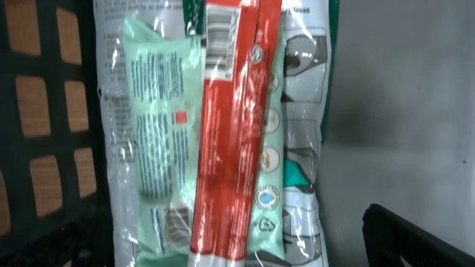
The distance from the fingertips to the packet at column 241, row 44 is 7.2cm.
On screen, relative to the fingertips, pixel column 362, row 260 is lower.
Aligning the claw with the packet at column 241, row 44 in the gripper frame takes 0.2cm right and 6.1cm up.
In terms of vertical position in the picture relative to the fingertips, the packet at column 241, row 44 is further up.
